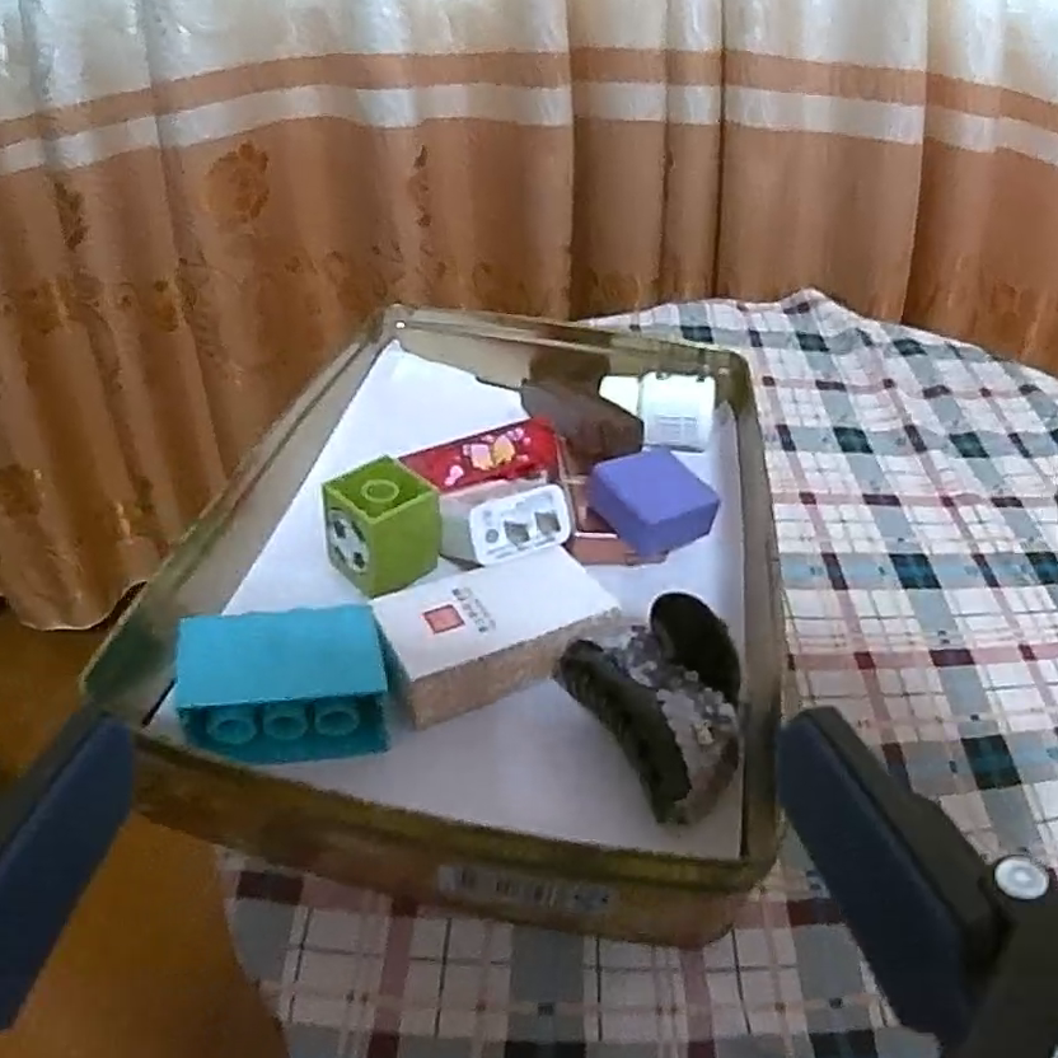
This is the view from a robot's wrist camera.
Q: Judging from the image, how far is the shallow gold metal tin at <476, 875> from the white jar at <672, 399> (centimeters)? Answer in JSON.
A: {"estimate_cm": 24.6}
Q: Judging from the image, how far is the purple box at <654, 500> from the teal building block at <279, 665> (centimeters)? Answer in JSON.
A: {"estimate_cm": 15.2}
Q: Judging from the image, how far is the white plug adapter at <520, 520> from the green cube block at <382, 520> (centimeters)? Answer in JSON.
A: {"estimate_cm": 4.9}
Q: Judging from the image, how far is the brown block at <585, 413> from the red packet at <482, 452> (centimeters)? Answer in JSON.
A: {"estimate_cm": 5.8}
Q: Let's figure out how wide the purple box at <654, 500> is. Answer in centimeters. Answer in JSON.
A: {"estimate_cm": 4.7}
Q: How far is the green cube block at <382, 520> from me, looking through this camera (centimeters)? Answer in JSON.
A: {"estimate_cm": 26.9}
